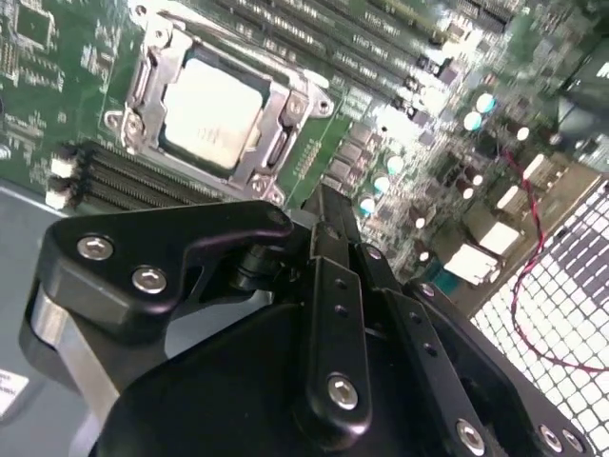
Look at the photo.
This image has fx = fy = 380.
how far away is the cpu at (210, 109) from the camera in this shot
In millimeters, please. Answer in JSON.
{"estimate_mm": 185}
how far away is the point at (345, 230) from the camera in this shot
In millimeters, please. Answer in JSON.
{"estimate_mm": 132}
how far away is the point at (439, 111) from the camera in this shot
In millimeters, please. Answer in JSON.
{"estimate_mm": 187}
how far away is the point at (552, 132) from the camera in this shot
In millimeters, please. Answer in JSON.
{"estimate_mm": 180}
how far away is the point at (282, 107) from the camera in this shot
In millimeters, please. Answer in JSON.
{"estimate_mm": 184}
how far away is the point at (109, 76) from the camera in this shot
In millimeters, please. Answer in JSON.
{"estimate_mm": 187}
